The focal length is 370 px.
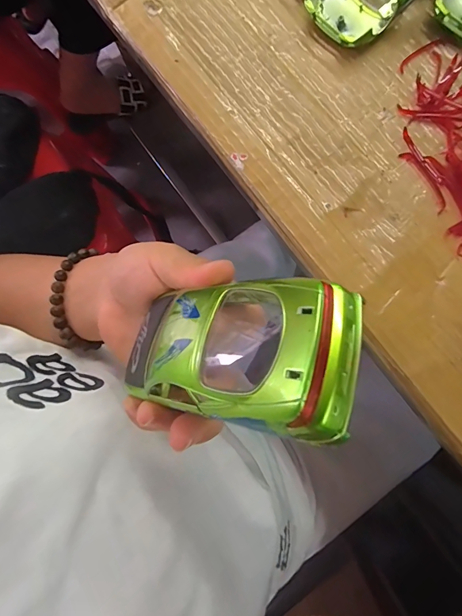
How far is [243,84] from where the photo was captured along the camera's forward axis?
0.741 ft

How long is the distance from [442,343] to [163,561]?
0.188 m

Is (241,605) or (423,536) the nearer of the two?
(241,605)

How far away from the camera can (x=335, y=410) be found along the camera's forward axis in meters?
0.107

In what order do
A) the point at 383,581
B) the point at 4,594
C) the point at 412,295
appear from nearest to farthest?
the point at 4,594, the point at 412,295, the point at 383,581

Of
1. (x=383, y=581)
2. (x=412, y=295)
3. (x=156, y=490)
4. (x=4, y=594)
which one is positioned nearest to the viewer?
(x=4, y=594)

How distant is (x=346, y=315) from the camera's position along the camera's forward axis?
0.113 meters

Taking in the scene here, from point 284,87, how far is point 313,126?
0.113 feet

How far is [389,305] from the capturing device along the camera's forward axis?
0.684 feet

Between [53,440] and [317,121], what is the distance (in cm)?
23.2

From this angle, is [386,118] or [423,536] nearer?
[386,118]

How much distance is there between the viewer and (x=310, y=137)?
0.217 metres

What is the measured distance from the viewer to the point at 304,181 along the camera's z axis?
218 mm

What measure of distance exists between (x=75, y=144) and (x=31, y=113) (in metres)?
0.422

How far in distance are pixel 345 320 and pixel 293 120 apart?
165mm

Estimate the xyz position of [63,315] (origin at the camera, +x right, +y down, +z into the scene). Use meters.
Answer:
(-0.111, 0.001, 0.265)

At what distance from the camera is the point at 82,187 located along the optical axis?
1.796 feet

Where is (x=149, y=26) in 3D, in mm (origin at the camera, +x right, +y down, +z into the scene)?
(-57, -201, 237)

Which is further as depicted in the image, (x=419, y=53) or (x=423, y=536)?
(x=423, y=536)

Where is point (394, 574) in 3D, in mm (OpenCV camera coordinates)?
(321, 496, 757)

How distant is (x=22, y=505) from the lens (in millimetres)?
184

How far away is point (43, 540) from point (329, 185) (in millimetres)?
229

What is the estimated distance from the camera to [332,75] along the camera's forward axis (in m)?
0.221
